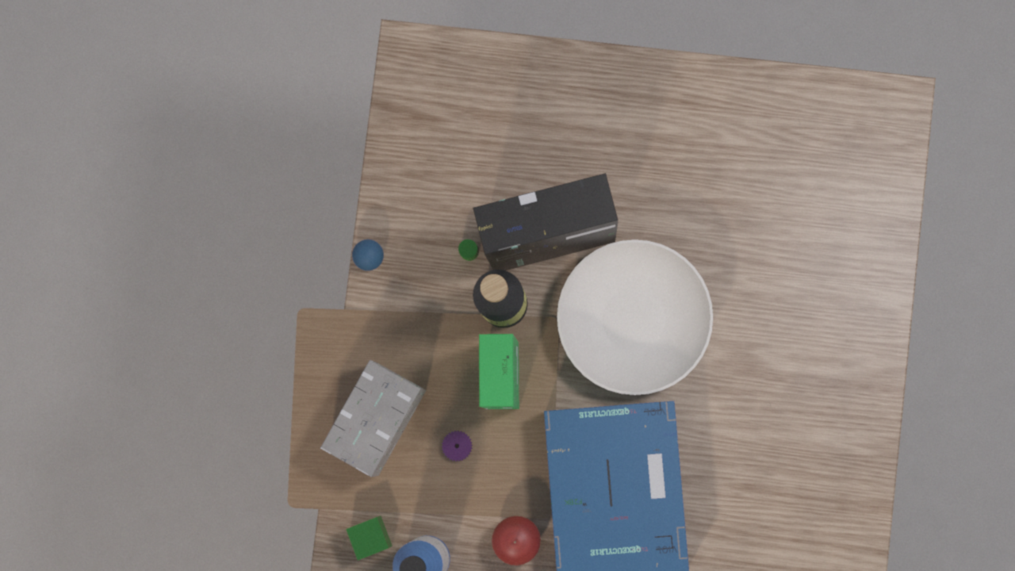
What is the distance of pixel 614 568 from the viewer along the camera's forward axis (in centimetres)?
201.2

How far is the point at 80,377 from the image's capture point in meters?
3.072

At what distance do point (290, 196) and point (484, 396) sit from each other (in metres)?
1.245

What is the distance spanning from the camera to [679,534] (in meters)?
2.012

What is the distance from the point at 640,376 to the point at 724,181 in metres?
0.270

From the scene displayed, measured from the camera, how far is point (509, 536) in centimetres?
202.7

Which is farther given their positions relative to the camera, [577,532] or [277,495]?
[277,495]

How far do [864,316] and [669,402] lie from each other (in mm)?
276

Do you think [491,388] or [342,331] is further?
[342,331]

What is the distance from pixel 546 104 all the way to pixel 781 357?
435 mm

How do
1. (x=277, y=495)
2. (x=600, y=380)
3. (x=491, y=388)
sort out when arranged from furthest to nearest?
1. (x=277, y=495)
2. (x=600, y=380)
3. (x=491, y=388)

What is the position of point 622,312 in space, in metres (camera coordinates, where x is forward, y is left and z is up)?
(2.099, -0.144, -0.033)

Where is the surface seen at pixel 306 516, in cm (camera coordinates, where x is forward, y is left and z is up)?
(302.8, 36.3, -41.8)

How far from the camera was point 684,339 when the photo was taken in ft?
6.825

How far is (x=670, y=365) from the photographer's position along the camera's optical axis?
2.074 meters

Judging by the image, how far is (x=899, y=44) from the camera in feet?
10.028

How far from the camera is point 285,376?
10.019 feet
